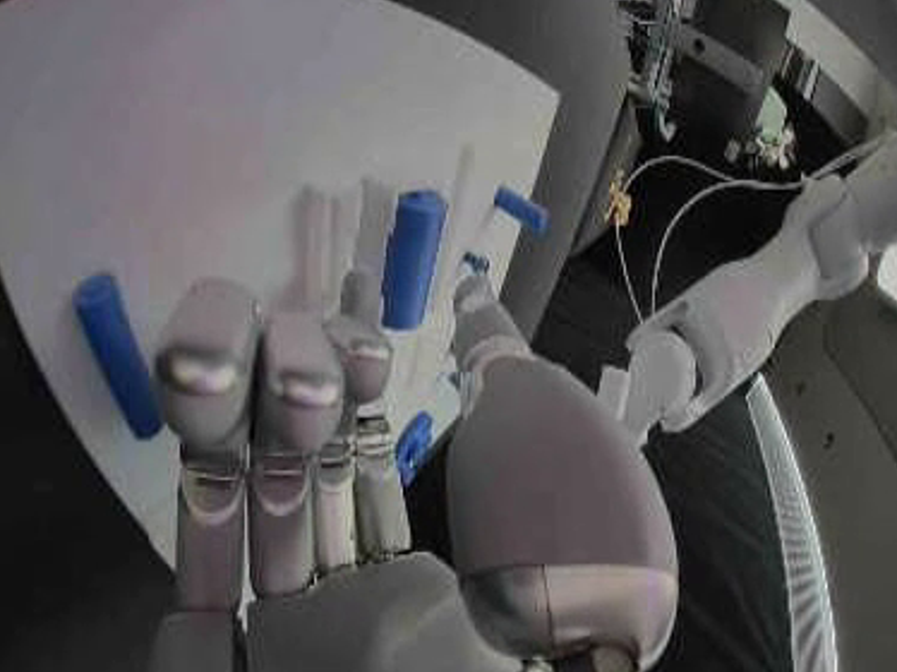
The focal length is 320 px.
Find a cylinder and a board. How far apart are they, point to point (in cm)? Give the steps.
Cylinder: at (416, 258), depth ≈ 15.1 cm
Board: at (157, 106), depth ≈ 6.3 cm
Gap across the image ≈ 7.7 cm
Depth gap = 15.1 - 6.3 = 8.8 cm
Total distance = √(gap across the image² + depth gap²) = √(7.7² + 8.8²) = 11.7 cm
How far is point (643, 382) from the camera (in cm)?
28.4
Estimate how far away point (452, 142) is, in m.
0.168
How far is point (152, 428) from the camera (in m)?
0.093
